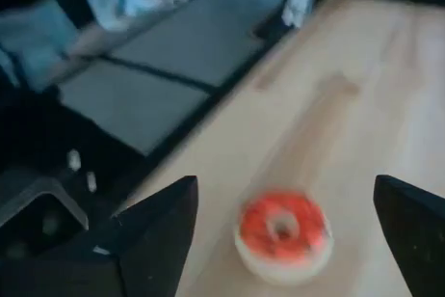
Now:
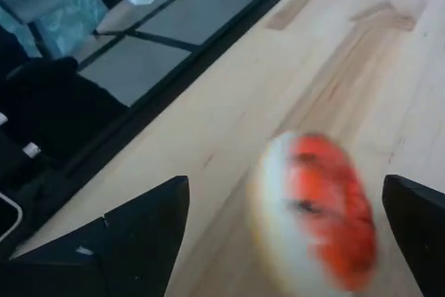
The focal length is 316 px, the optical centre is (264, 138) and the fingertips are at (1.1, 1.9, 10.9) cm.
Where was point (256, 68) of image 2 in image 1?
[248, 122]
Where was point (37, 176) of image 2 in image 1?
[90, 201]
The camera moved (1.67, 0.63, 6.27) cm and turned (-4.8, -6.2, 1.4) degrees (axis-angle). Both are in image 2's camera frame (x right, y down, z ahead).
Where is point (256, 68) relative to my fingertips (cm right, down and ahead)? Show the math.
In image 1: (248, 122)
Lens distortion: small
With the camera's turn undone = (248, 122) rotated by (4.8, 6.2, -1.4) degrees = (282, 95)
Disparity in y = 95 - 68 = 27 px
Pixels from centre = 95 - 138 = -43 px
Depth = (focal length * move down - pixels from centre * move ahead) / disparity = (316 * 0.63 - (-43) * 6.27) / 27 = (199.08 - (-269.61)) / 27 = 468.69 / 27 = 17.4 cm
Right of the camera = (x - centre x) * depth / focal length = (256 - 264) * 17.4 / 316 = -0.4 cm
Down from the camera = (y - centre y) * depth / focal length = (68 - 138) * 17.4 / 316 = -3.9 cm
From the fingertips = (right, down, depth) - fingertips = (-0.4, -3.9, 17.4) - (1.1, 1.9, 10.9) = (-1.5, -5.8, 6.5) cm
Is that point where the fingertips would close? no
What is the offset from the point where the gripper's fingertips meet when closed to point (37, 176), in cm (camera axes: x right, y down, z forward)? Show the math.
In image 1: (90, 201)
Lens distortion: small
With the camera's turn undone = (90, 201) rotated by (4.8, 6.2, -1.4) degrees = (135, 175)
Disparity in x = 135 - 37 = 98 px
Pixels from centre = 135 - 264 = -129 px
Depth = (focal length * move right - pixels from centre * move ahead) / disparity = (316 * 1.67 - (-129) * 6.27) / 98 = (527.72 - (-808.83)) / 98 = 1336.55 / 98 = 13.6 cm
Right of the camera ~ -9.9 cm
Down from the camera ~ 1.7 cm
From the fingertips = (right, down, depth) - fingertips = (-9.9, 1.7, 13.6) - (1.1, 1.9, 10.9) = (-11.0, -0.2, 2.7) cm
Is that point where the fingertips would close? no
